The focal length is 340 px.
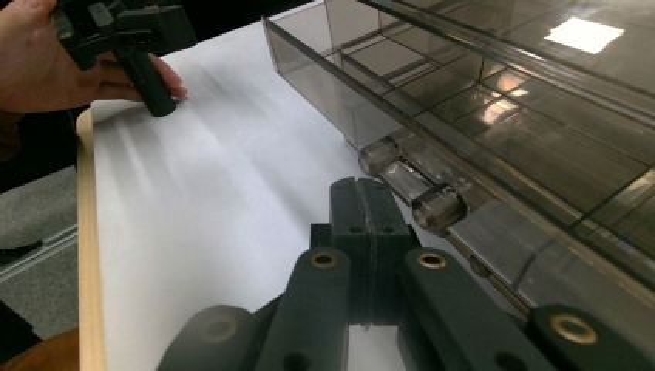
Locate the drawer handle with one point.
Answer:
(414, 186)

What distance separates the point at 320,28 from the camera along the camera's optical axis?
0.573 ft

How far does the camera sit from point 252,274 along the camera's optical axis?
184 millimetres

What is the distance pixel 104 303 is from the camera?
18.8 centimetres

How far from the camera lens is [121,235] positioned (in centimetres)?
21.9

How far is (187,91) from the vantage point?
334 millimetres

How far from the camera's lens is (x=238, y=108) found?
29.7 centimetres

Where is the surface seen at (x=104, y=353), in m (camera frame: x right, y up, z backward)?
(-0.113, -0.086, -0.170)

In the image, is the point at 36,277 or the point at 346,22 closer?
the point at 346,22

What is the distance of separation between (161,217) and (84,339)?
81 millimetres

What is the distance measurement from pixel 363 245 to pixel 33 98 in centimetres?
33.1

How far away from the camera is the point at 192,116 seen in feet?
0.991

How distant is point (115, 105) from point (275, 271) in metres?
0.275

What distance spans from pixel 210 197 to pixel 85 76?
179 mm

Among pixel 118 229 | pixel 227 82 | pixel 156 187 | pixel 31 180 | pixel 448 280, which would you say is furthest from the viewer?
pixel 31 180

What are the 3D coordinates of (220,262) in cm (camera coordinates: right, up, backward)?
(-6.2, -4.4, -19.3)

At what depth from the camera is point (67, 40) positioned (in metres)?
0.189

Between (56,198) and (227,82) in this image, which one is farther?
(56,198)
